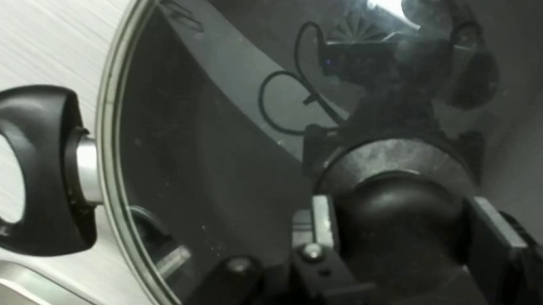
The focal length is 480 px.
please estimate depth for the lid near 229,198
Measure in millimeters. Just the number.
215
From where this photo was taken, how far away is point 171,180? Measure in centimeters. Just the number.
21.6
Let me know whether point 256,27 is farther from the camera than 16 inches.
Nope.
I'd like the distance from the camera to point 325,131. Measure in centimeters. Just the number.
19.9
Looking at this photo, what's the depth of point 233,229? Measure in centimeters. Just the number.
21.8
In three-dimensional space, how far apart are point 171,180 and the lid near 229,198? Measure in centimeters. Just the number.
2.7
